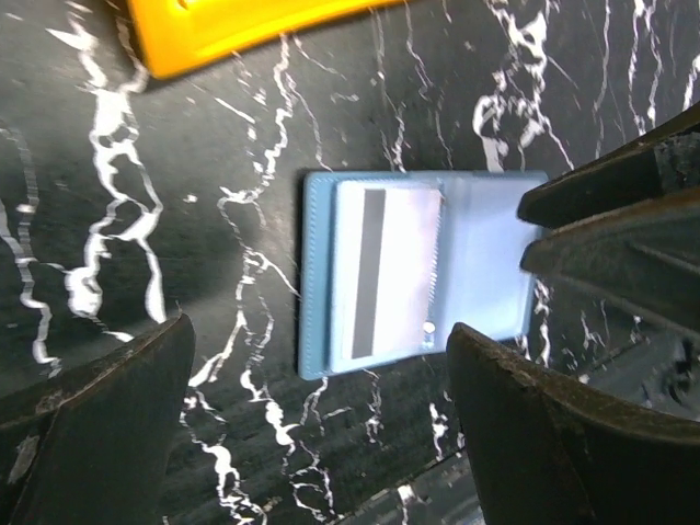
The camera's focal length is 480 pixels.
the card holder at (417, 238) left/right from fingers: 2 inches to the right
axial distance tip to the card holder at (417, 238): 3 inches
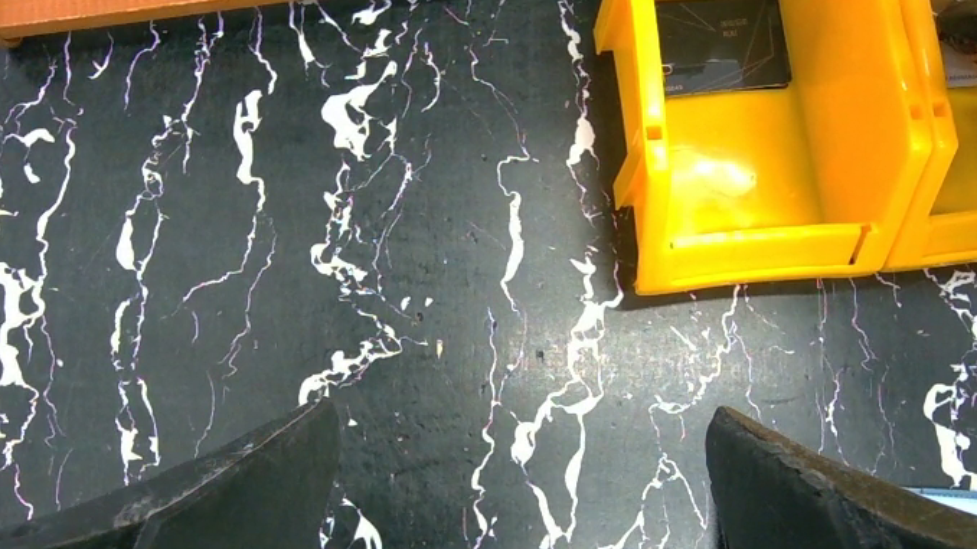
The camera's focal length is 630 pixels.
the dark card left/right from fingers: 4 inches to the right
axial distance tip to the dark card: 10 inches
